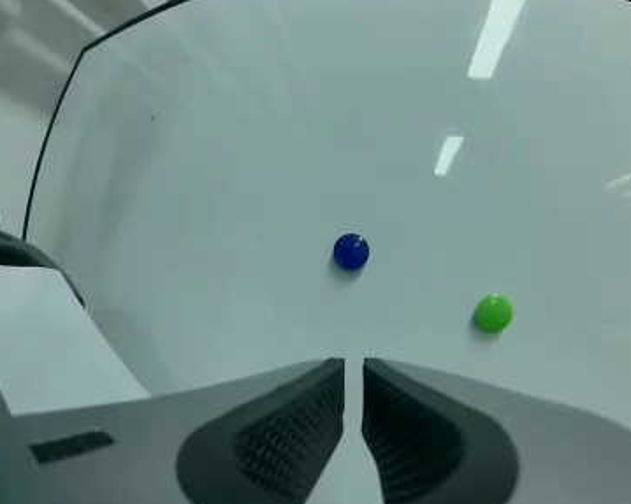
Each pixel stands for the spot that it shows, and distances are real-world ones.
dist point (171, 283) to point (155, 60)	34.4 centimeters
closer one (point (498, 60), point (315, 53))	point (498, 60)
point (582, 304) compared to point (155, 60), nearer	point (582, 304)
